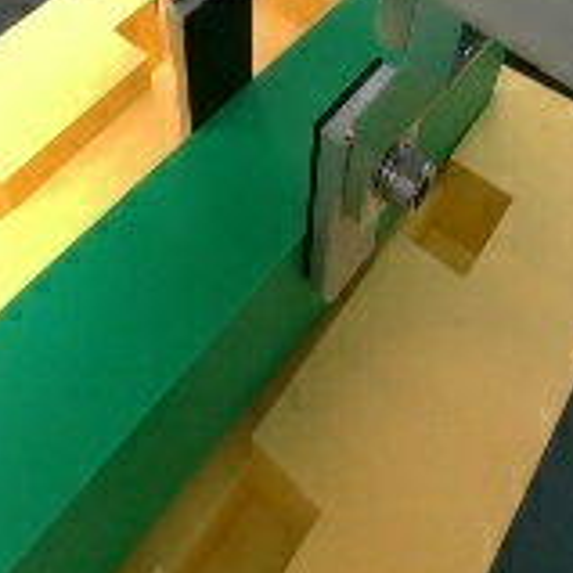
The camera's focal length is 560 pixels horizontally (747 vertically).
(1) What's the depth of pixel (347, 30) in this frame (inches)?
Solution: 6.4 inches
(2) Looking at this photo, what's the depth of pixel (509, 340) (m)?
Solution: 0.158 metres
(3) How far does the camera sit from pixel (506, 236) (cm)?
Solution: 17.7 centimetres
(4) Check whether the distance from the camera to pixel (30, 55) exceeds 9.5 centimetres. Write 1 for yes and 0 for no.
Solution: 1
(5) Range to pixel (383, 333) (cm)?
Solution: 15.9 centimetres
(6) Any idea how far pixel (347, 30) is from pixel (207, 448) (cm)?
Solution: 9.5 centimetres
